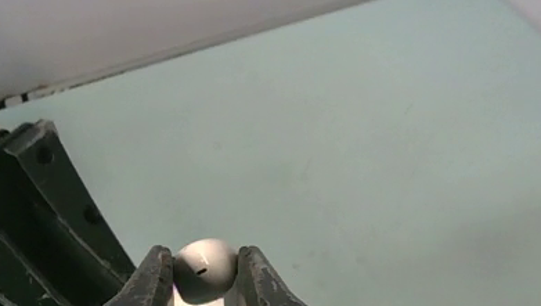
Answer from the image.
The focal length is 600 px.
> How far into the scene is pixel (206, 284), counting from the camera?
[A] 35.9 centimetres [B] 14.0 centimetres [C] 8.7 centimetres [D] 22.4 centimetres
[B] 14.0 centimetres
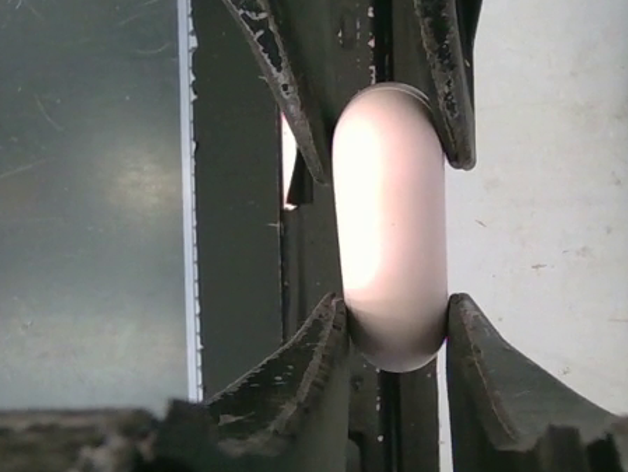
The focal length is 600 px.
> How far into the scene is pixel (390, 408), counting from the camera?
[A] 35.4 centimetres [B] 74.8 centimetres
[A] 35.4 centimetres
